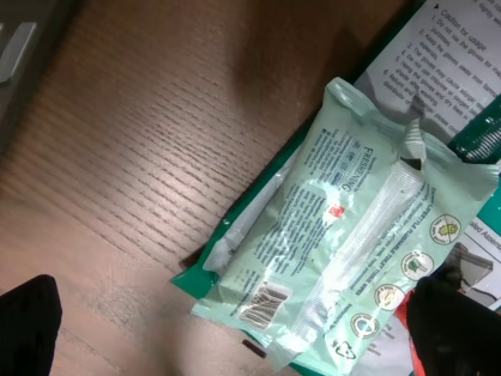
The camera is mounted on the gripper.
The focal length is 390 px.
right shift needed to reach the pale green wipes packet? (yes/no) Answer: yes
